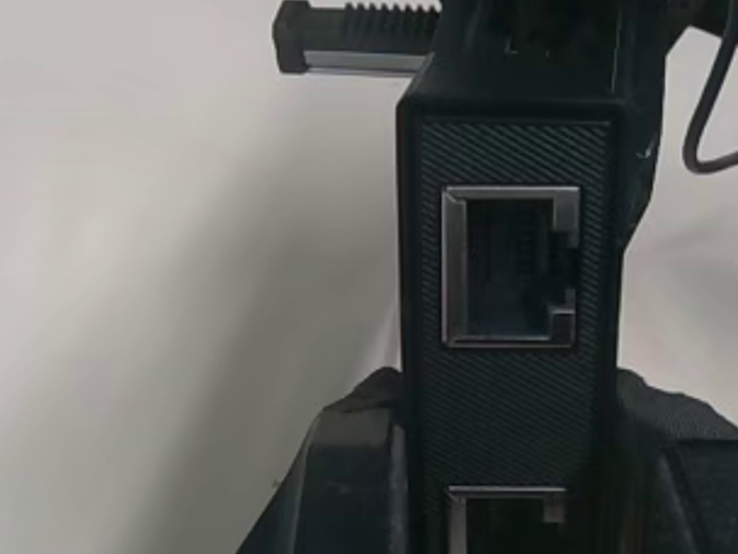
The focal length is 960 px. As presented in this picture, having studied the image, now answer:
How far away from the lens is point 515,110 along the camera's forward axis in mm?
84

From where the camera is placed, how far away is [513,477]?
3.41 inches

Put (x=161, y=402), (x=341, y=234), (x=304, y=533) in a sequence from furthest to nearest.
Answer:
1. (x=341, y=234)
2. (x=161, y=402)
3. (x=304, y=533)

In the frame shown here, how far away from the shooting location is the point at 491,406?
0.283 ft

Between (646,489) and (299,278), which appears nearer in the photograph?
(646,489)

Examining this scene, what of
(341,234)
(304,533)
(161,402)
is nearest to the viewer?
(304,533)

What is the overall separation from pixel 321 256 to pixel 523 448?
0.273 metres

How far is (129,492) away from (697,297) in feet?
0.843

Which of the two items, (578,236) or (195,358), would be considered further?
(195,358)

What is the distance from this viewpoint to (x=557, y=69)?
9.3 cm

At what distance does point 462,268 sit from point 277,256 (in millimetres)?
267

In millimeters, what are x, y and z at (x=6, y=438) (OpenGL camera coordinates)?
(-97, -43, -258)

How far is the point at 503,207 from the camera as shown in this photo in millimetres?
85

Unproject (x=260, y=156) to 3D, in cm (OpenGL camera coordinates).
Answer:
(-4.3, 4.9, -39.7)

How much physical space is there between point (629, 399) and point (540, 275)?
0.57 inches

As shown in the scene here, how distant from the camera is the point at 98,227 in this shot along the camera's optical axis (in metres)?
0.336

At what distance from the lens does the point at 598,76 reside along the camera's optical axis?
0.296ft

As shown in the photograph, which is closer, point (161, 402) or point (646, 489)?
point (646, 489)

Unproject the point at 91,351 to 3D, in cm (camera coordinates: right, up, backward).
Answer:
(-8.3, -2.3, -29.0)

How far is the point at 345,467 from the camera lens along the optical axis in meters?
0.076

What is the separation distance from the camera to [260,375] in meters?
0.302

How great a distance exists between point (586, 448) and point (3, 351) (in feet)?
0.762

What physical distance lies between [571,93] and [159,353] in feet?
0.755
